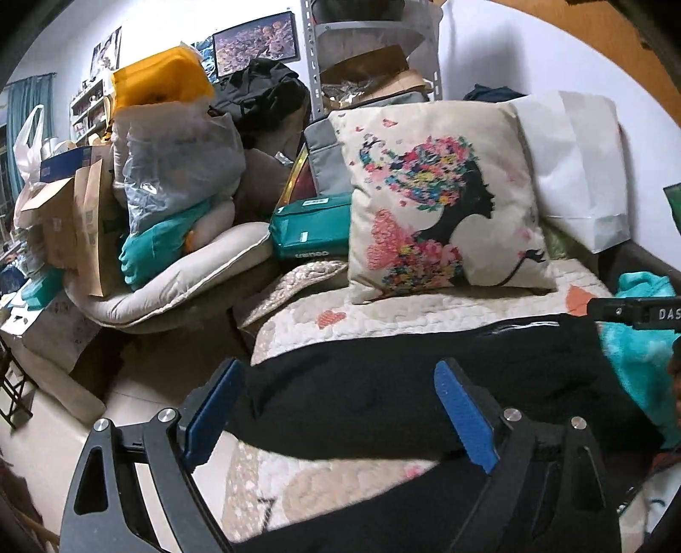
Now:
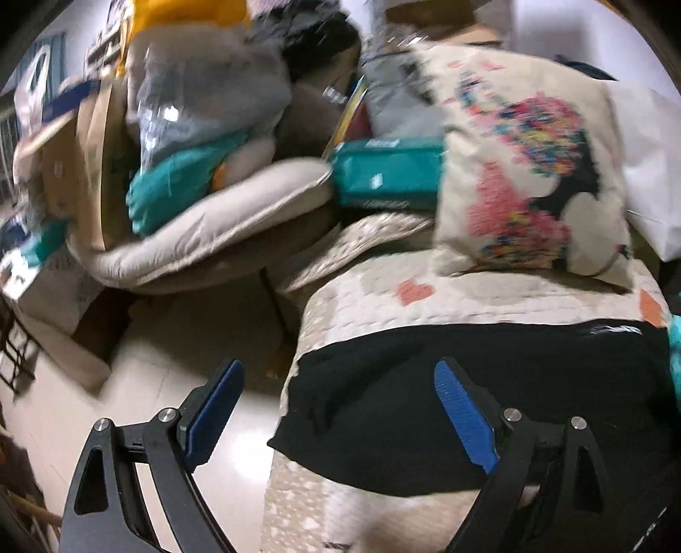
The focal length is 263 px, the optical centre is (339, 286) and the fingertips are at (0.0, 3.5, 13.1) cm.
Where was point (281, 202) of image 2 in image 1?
[235, 258]
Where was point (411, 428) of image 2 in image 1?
[318, 411]
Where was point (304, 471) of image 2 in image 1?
[247, 446]
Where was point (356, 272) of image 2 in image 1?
[290, 308]
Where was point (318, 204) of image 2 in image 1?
[263, 259]
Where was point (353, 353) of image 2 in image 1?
[281, 363]
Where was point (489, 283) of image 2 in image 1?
[392, 306]
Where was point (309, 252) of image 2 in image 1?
[257, 296]
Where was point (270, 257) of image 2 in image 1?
[228, 302]
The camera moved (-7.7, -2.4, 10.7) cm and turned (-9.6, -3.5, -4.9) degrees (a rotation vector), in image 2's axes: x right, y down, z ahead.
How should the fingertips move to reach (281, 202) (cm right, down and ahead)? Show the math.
Match in image 1: (235, 258)
Lens distortion: too large to triangulate
Depth ≈ 30.6 cm
Right of the camera ≈ -7.2 cm
Down from the camera ≈ -10.4 cm
From the fingertips = (right, down, depth) - fingertips = (-7.2, -10.4, 30.6) - (0.0, 3.5, 13.1) = (-7.2, -13.9, 17.5) cm
Between the fingers? no
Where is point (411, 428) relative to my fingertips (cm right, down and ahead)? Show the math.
Match in image 1: (318, 411)
Lens distortion: too large to triangulate
Depth ≈ 18.6 cm
Right of the camera ≈ 5.9 cm
Down from the camera ≈ 11.6 cm
From the fingertips = (right, down, depth) - fingertips = (5.9, 11.6, 18.6) - (0.0, 3.5, 13.1) = (5.9, 8.1, 5.5) cm
Between the fingers? no
